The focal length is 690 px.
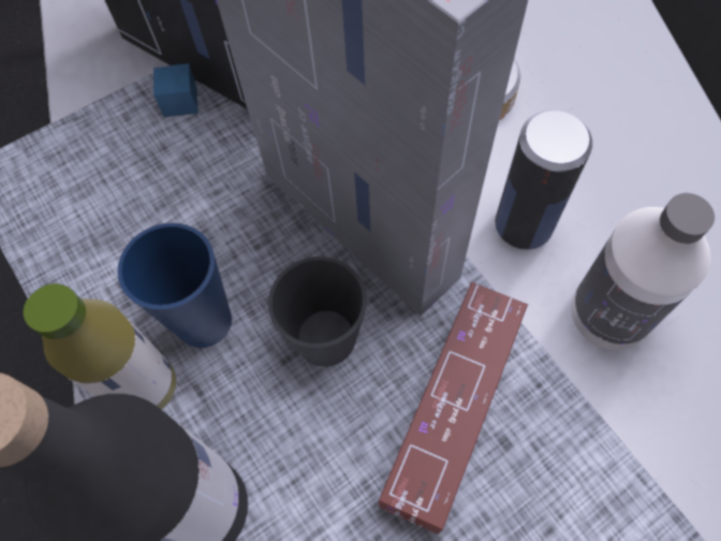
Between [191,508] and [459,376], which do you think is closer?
[191,508]

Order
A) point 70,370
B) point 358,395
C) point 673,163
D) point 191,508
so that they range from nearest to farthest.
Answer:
point 191,508 → point 70,370 → point 358,395 → point 673,163

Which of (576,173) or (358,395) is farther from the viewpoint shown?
(358,395)

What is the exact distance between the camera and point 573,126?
494 mm

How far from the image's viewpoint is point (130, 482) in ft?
1.049

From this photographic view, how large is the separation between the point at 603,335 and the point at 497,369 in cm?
9.9

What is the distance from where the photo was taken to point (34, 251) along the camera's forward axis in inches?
24.16

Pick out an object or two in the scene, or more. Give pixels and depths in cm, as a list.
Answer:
- cup (172, 278): 54.7 cm
- can (542, 177): 49.6 cm
- cube (175, 90): 64.2 cm

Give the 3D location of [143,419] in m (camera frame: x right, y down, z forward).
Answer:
(-0.105, 0.072, 0.341)

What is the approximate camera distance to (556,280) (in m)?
0.589

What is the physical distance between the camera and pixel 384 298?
58.4 centimetres

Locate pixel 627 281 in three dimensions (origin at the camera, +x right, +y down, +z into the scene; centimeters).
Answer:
(18.2, 0.8, 46.4)

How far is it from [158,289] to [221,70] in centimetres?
22.2

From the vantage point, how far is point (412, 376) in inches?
21.87

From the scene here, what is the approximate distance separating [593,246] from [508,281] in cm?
8.6

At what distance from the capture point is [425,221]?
43.6 cm

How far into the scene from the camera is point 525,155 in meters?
0.492

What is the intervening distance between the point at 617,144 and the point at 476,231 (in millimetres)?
168
